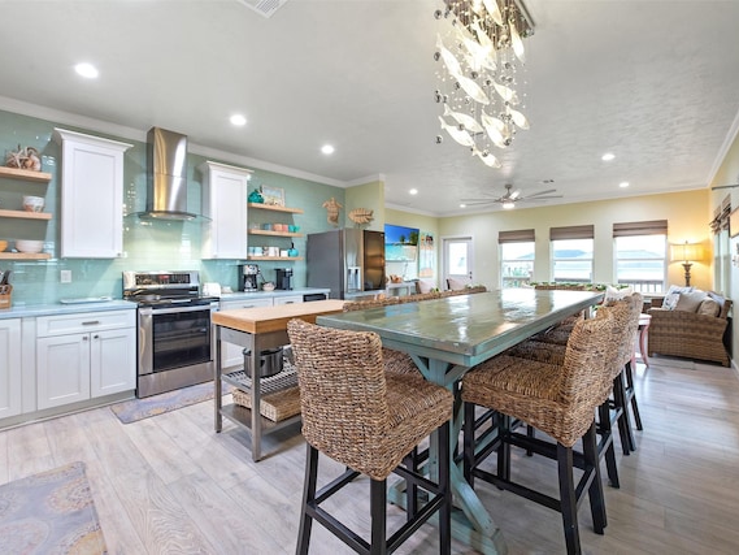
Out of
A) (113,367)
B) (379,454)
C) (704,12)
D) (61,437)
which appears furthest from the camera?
(113,367)

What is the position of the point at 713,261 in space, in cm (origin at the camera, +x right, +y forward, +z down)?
(569, 564, -26)

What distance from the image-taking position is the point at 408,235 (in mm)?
8228

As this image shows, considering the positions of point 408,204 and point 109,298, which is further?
point 408,204

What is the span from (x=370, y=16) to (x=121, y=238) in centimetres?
306

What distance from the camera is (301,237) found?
5.27 m

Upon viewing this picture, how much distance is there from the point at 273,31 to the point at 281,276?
3129 millimetres

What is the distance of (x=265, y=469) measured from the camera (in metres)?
2.09

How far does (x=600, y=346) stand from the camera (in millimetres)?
1340

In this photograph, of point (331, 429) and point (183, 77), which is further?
point (183, 77)

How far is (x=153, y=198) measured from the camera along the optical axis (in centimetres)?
360

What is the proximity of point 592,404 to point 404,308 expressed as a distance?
39.4 inches

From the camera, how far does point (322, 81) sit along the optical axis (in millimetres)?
2761

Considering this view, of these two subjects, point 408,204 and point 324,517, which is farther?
point 408,204

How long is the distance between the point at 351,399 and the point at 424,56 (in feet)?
7.97

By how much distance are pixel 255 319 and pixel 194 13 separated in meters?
1.88

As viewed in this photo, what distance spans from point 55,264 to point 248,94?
2440 millimetres

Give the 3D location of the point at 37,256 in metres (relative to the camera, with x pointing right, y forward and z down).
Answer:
(-2.87, 2.94, -0.18)

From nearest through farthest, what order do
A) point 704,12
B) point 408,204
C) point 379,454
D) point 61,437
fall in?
point 379,454 → point 704,12 → point 61,437 → point 408,204

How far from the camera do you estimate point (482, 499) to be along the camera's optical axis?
181 centimetres

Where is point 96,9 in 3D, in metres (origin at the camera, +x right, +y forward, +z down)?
(-1.62, 2.02, -1.59)

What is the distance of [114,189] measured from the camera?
10.9ft

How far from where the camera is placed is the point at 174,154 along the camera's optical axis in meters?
3.71
